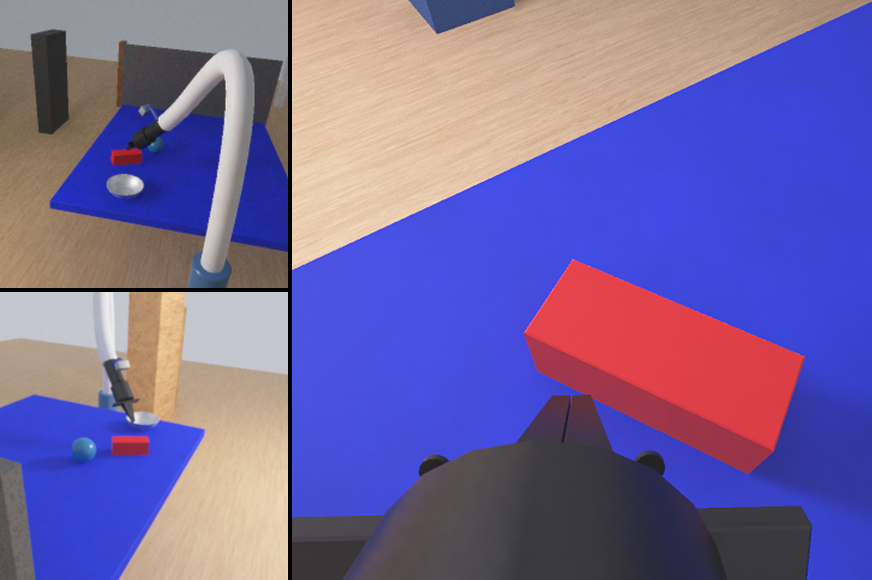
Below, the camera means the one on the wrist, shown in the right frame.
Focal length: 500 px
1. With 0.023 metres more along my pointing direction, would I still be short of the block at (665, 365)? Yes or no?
Yes.
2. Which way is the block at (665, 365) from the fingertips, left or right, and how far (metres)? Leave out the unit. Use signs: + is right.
0.034
